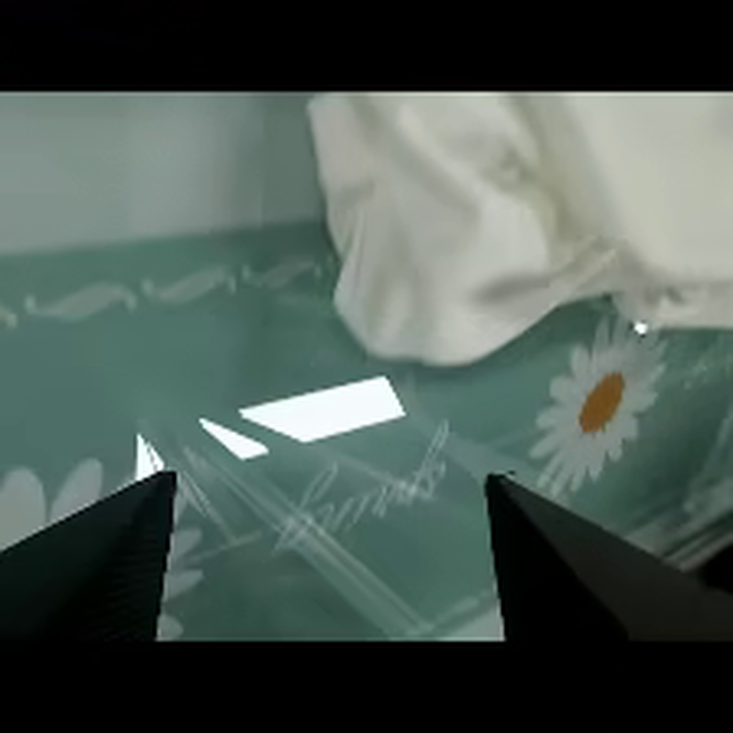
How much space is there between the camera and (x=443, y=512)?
0.39 meters

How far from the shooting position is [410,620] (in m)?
0.41

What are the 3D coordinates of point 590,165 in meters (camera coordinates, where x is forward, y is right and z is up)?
(0.359, 0.114, 0.098)

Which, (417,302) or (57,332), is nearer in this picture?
(57,332)

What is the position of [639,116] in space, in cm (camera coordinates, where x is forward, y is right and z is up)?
(37.0, 14.0, 12.4)

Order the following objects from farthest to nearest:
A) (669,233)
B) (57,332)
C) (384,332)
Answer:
(669,233) > (384,332) > (57,332)

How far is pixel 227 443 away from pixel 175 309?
58mm

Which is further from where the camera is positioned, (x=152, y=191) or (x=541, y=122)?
(x=541, y=122)

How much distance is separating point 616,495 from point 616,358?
0.384 feet

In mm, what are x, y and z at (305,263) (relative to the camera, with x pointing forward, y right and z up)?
(277, -13, 41)

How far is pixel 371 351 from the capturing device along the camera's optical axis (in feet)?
1.03

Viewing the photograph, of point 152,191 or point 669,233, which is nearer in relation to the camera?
point 152,191

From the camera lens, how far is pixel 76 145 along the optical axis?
8.47 inches

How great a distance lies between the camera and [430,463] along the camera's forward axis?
0.37 metres

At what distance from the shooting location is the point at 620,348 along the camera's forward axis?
0.43 metres

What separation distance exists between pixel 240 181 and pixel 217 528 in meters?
0.13

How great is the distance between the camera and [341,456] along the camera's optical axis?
1.067 feet

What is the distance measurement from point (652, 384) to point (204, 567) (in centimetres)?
30.7

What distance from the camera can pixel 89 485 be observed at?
0.835 feet

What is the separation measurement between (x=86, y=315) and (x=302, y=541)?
0.472 ft

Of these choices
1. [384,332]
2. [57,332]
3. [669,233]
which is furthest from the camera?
[669,233]

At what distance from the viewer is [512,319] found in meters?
0.36

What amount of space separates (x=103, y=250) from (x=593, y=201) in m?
0.24
